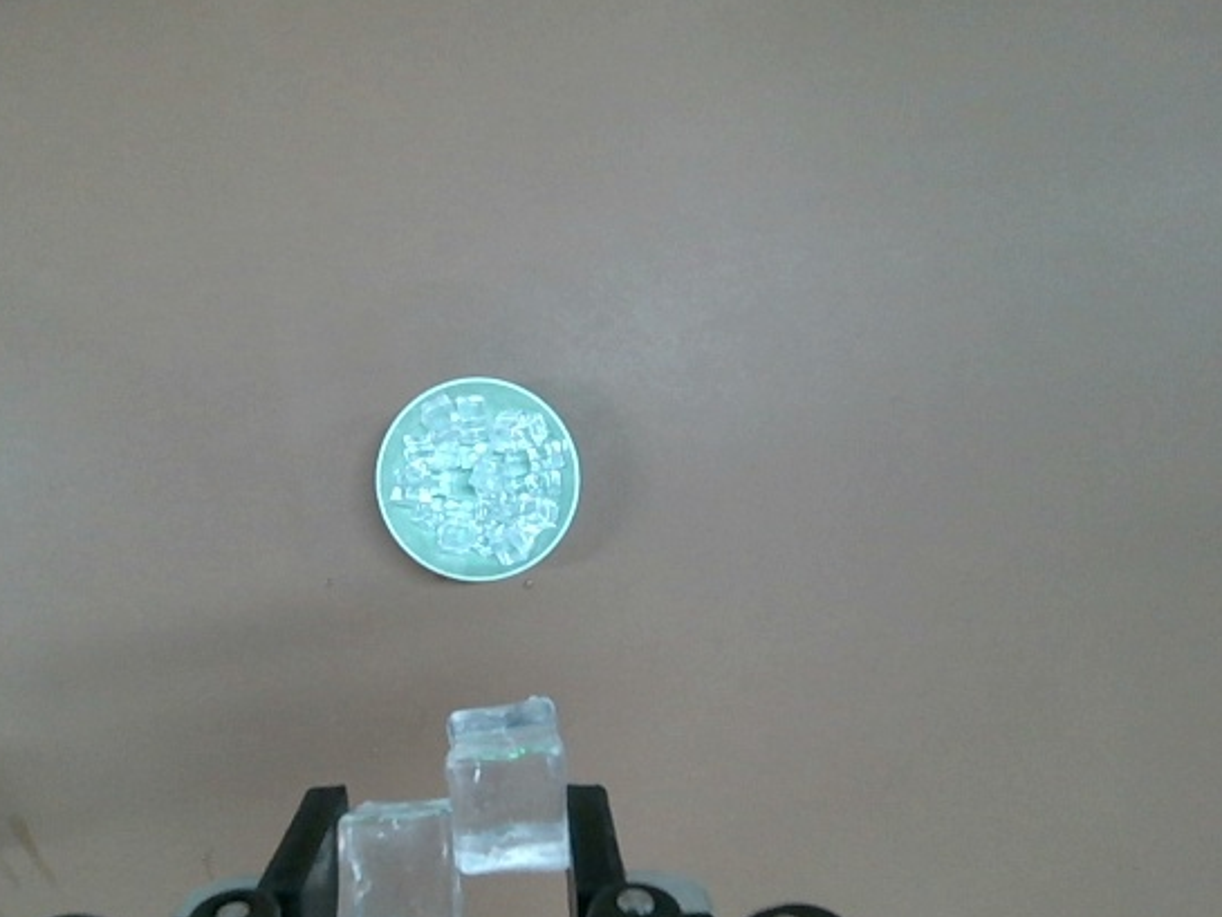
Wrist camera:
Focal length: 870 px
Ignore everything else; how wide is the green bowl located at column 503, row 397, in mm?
136
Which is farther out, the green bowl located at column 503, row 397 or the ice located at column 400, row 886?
green bowl
